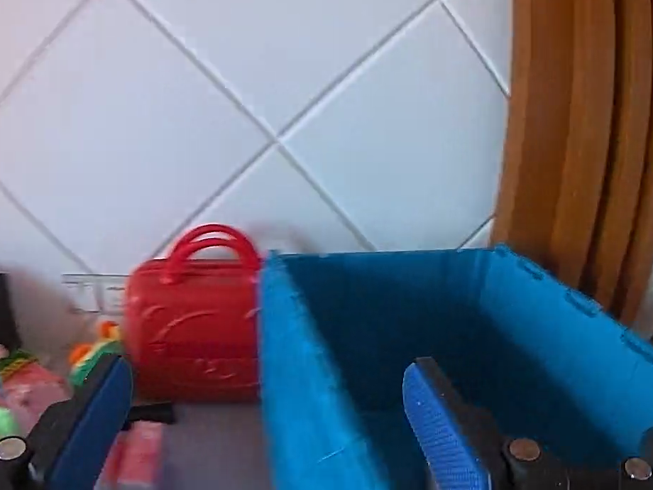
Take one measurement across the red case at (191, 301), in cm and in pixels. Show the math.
True size ≈ 28.7 cm
Opposite edges: (190, 400), (193, 229)
Apparent size = √((193 − 190)² + (400 − 229)²) = 171 px
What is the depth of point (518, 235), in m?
0.719
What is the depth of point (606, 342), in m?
0.402
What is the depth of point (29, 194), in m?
0.733
